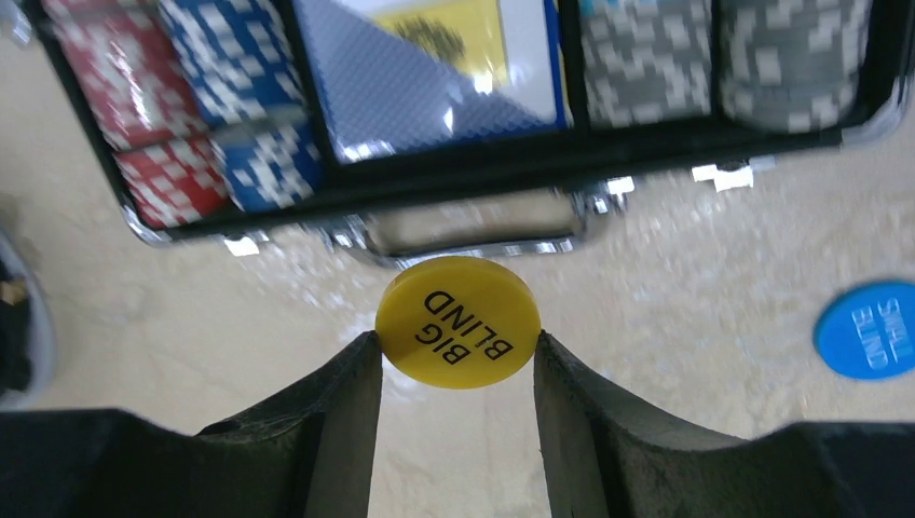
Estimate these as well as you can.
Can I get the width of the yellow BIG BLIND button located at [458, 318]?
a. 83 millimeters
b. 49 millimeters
b
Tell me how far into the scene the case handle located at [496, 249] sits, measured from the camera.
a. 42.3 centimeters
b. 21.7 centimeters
b
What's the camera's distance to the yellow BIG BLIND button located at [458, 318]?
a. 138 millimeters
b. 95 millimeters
a
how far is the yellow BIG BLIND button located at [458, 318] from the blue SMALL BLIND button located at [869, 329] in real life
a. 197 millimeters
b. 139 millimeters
a
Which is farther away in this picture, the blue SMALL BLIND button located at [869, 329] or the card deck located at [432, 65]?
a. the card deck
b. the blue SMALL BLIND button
b
